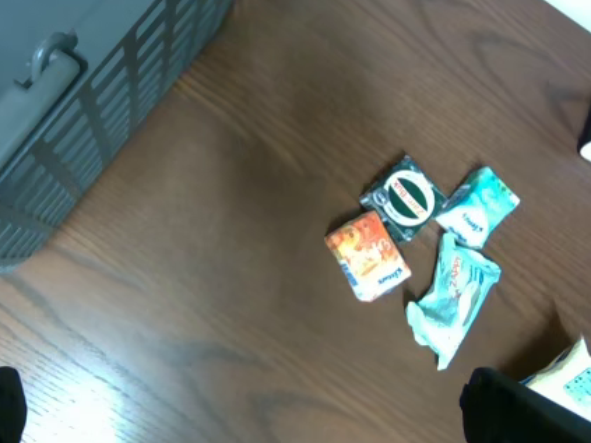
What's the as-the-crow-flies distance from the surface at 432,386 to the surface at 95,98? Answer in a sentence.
Measured point to point, the surface at 432,386 and the surface at 95,98 are 415 mm apart.
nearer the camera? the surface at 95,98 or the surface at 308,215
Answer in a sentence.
Looking at the surface at 95,98 and the surface at 308,215, the camera sits closer to the surface at 95,98.
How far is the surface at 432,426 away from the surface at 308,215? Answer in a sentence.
Measured in 3D, the distance from the surface at 432,426 to the surface at 308,215 is 245 mm.
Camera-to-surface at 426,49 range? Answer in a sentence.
The photo places the surface at 426,49 at a depth of 530 mm.
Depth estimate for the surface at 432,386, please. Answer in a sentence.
From the viewpoint of this photo, the surface at 432,386 is 472 mm away.
